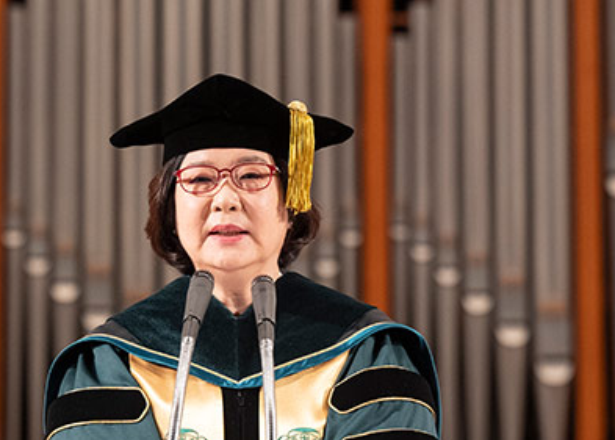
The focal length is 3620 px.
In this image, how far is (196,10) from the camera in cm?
1158

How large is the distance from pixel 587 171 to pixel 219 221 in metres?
4.63

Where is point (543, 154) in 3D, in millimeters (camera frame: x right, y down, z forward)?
(740, -206, 11362)

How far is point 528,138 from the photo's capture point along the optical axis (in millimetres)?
11479

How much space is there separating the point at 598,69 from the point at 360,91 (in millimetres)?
759

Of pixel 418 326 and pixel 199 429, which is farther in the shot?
pixel 418 326

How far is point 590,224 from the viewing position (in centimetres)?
1135

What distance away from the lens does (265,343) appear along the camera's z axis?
531 centimetres

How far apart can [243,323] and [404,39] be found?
4.75 metres

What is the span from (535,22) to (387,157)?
63 centimetres

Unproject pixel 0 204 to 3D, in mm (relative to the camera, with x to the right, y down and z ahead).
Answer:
(-974, -50, 11466)

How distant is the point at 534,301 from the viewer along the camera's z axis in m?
11.3

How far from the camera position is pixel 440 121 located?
37.6 ft

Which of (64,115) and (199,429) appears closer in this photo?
(199,429)

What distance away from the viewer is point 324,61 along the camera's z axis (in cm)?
1152

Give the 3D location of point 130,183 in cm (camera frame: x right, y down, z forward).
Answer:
(-56, -11, 1140)

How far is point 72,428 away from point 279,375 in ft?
1.37

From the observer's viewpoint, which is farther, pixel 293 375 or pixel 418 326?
pixel 418 326

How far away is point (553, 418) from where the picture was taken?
11.1 m

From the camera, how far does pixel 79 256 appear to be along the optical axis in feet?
37.6

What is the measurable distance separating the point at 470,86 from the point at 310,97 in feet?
1.68
